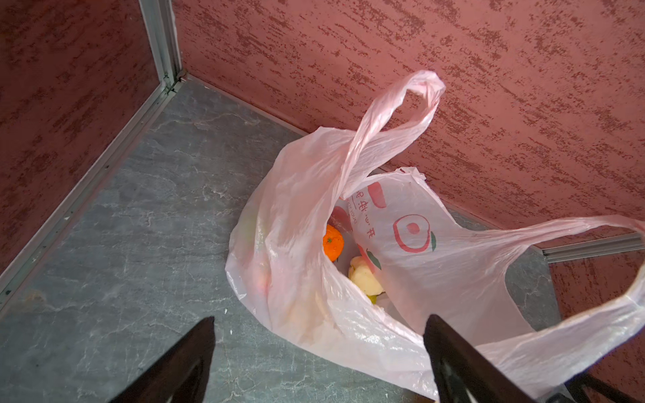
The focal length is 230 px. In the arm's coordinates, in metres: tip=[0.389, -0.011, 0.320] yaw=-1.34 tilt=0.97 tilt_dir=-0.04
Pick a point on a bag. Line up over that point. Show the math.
Bag: pixel (440, 266)
Spot straight below the gripper: (244, 323)
Error right in the picture ≈ 0.224 m
Error up in the picture ≈ 0.063 m
Picture right, in the arm's axes = (cos(yaw), sin(yaw)) = (cos(-1.34), sin(-1.34)) = (0.229, -0.973)
Picture up, in the arm's axes = (-sin(yaw), cos(yaw)) = (0.973, 0.229)
Move = error right · picture right + error up · picture up = 0.224 · (0.229, -0.973) + 0.063 · (0.973, 0.229) = (0.113, -0.204) m
Target = tip + move = (0.389, -0.011) + (0.113, -0.204) = (0.502, -0.215) m
Distance to move = √(0.113² + (-0.204)²) = 0.233 m
Already lined up (within 0.02 m)? 0.233 ≥ 0.02, so no
